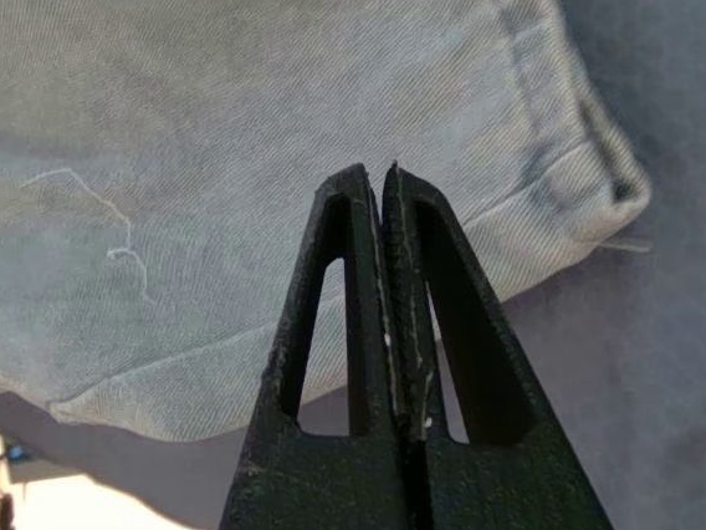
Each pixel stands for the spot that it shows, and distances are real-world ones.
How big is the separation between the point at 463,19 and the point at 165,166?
0.378ft

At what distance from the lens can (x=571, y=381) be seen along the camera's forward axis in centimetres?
24.6

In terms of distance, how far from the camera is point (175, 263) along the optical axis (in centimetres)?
27.2

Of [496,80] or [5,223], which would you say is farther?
[5,223]

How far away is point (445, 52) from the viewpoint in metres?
0.22

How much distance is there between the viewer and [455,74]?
22.0cm

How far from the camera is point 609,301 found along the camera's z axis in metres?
0.24

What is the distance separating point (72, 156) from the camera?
28.3 centimetres

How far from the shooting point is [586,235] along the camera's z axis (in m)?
0.22

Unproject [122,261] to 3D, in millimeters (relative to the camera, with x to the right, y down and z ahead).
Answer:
(-83, -1, 280)

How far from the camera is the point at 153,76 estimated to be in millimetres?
263

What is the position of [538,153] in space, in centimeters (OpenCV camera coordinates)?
(4.9, -3.0, 21.4)

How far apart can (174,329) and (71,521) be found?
128.3 centimetres

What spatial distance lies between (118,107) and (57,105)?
25mm

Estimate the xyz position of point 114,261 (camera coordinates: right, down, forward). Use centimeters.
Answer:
(-8.5, -0.1, 28.1)

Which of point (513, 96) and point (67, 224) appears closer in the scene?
point (513, 96)

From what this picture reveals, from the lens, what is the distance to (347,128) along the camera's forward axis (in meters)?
0.24

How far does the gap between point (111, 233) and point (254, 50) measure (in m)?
0.09

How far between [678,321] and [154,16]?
184 mm

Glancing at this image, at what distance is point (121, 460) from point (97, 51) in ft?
0.70
